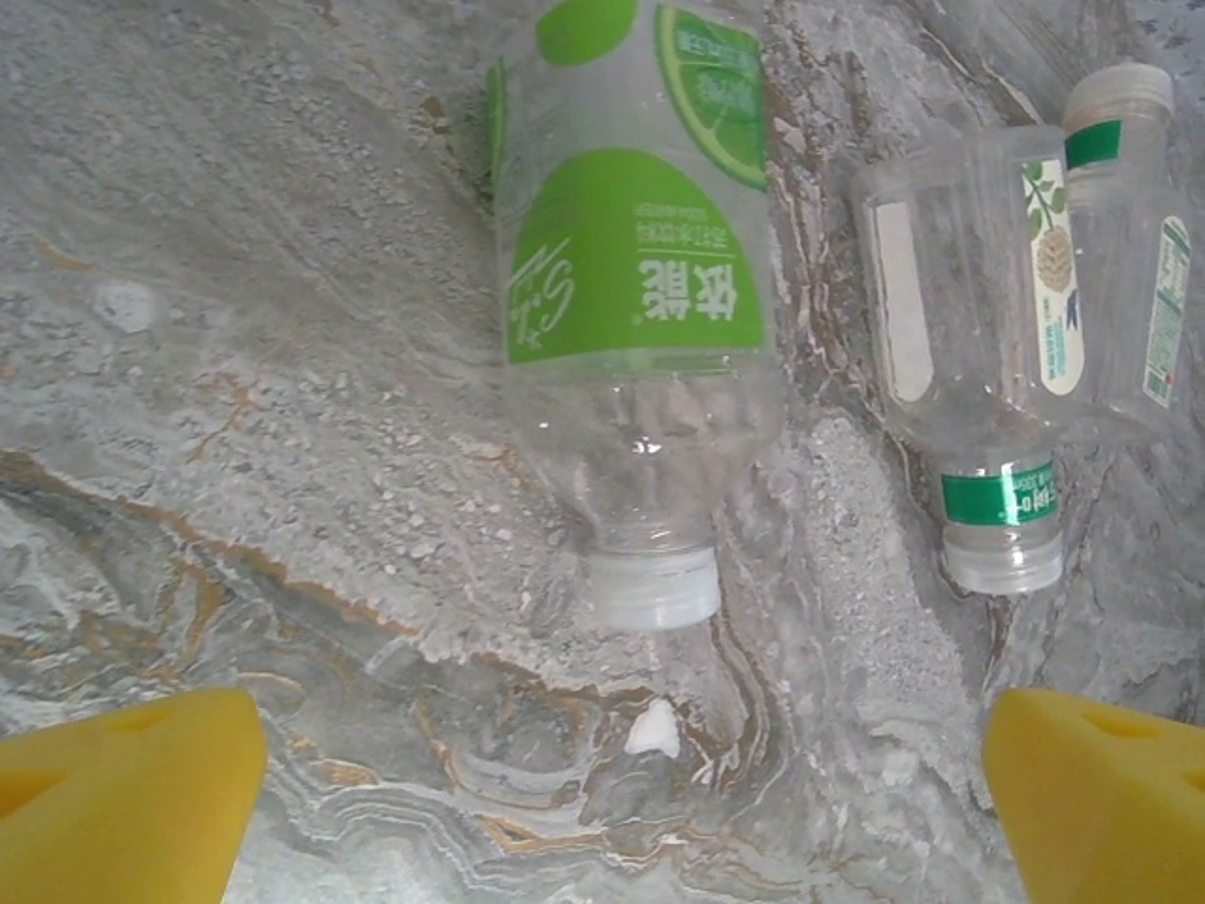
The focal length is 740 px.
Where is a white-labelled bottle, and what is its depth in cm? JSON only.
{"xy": [1126, 208], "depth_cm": 30.1}
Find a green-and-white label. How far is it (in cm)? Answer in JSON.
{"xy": [1019, 498], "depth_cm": 26.1}
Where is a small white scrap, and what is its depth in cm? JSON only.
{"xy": [654, 729], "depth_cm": 22.7}
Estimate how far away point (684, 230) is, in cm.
15.6
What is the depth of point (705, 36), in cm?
15.9
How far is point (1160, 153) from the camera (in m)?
0.318
